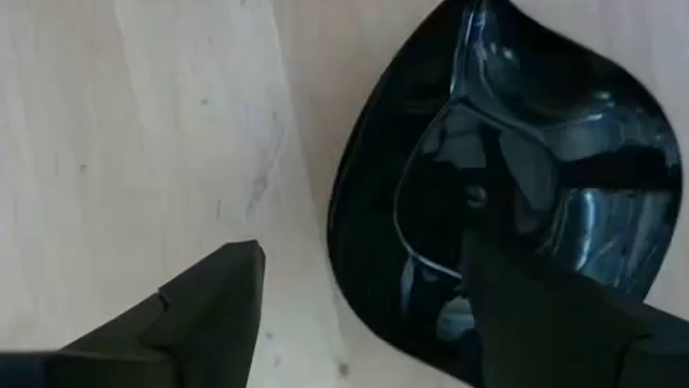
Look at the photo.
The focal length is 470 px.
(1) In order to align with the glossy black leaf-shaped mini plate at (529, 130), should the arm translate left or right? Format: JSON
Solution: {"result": "right"}
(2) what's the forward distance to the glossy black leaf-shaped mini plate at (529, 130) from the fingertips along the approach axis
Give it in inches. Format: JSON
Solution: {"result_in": 0.5}
